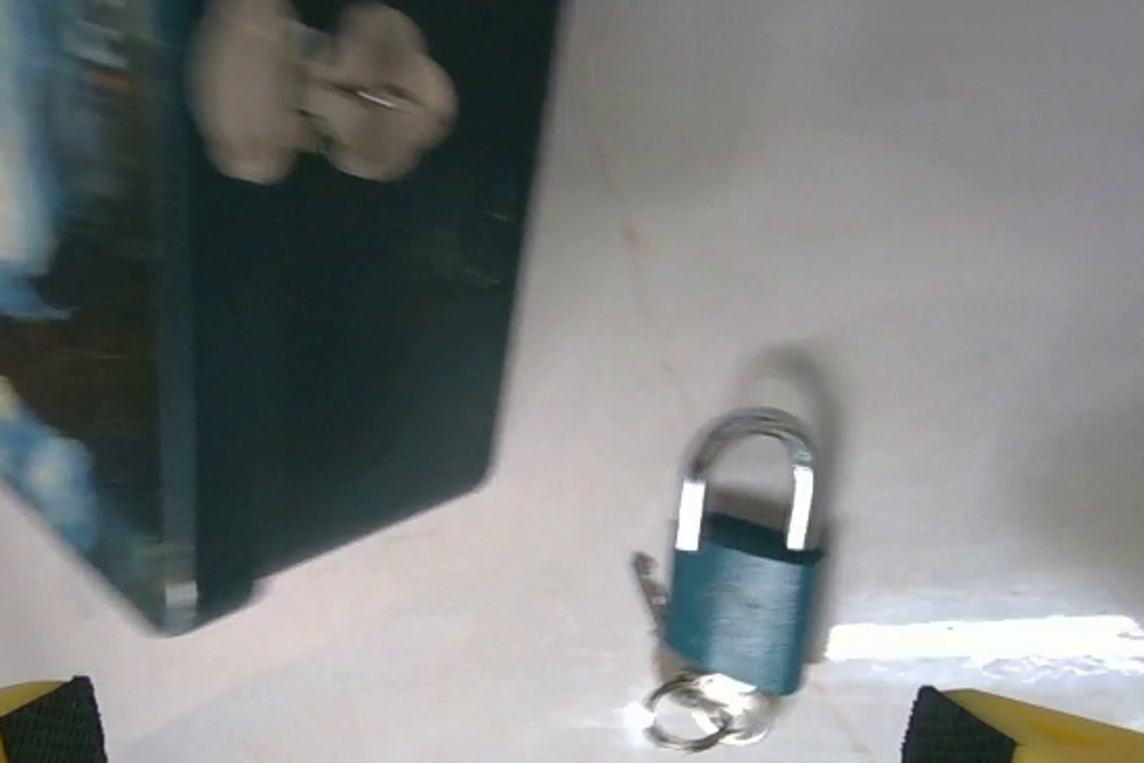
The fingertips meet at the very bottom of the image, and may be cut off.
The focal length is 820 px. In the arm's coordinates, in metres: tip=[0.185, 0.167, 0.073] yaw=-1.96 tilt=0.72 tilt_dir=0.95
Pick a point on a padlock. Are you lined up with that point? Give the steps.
Padlock: pixel (747, 591)
Spot straight below the gripper: (725, 559)
Error right in the picture ≈ 0.004 m
Error up in the picture ≈ -0.005 m
Picture right, in the arm's axes = (cos(yaw), sin(yaw)) = (cos(-1.96), sin(-1.96)) = (-0.379, -0.925)
Picture up, in the arm's axes = (-sin(yaw), cos(yaw)) = (0.925, -0.379)
Move = error right × picture right + error up × picture up = 0.004 × (-0.379, -0.925) + (-0.005) × (0.925, -0.379) = (-0.006, -0.002) m
Target = tip + move = (0.185, 0.167) + (-0.006, -0.002) = (0.179, 0.165) m
Length of the move = √((-0.006)² + (-0.002)²) = 0.006 m
Lined up (within 0.02 m)? 0.006 < 0.02, so yes
